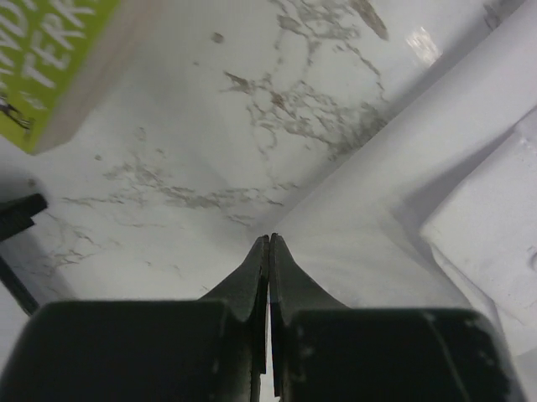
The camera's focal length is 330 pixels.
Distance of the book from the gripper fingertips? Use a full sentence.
Measured at the fingertips, my distance to the book is 10.2 centimetres.
